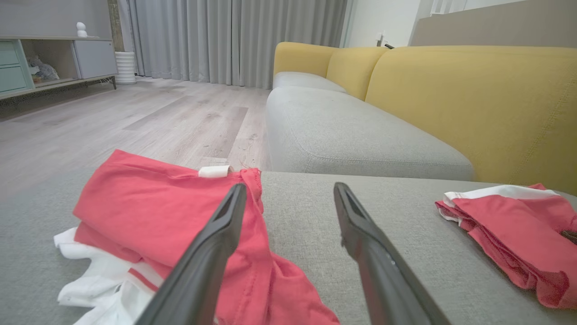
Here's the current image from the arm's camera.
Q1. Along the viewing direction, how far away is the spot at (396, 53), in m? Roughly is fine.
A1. It's about 1.24 m away.

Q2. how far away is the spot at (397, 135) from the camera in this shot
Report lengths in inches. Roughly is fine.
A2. Depth: 26 in.

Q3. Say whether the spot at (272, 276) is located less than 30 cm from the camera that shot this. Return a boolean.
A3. true

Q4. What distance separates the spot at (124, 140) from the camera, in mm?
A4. Estimated at 1243 mm.

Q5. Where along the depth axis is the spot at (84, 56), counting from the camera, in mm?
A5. 1802 mm from the camera.

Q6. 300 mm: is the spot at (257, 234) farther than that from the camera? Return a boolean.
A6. false

